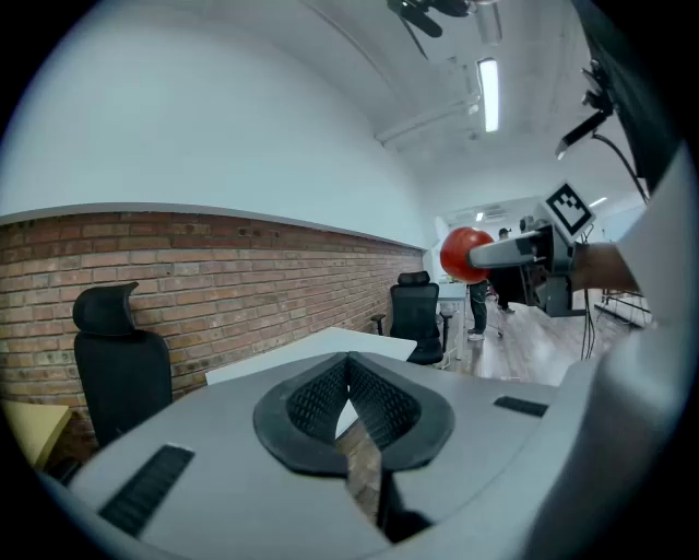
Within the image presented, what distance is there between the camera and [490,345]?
5.833 ft

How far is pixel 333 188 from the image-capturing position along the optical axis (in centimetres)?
106.5

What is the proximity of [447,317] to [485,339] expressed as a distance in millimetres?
1564

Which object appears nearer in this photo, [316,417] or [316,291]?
[316,417]

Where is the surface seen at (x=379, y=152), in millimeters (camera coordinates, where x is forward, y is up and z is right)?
(1763, 1591, 381)

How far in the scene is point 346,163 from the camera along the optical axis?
1.215 metres

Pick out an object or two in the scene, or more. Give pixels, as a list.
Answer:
- ceiling strip light (487, 94)

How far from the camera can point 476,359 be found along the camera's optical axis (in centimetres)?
157.4

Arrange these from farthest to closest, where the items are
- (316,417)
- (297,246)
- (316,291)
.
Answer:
(316,291) > (297,246) > (316,417)

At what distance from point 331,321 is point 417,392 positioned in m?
1.133

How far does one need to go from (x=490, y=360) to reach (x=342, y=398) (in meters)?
2.349

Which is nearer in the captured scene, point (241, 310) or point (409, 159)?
point (241, 310)

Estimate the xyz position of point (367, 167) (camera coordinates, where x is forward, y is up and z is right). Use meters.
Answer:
(1.482, 1.125, 0.185)

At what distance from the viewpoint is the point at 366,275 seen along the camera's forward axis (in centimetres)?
154.8

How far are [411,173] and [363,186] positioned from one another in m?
2.238

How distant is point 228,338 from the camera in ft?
2.094

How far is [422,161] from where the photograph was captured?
2732mm

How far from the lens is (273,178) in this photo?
711 mm
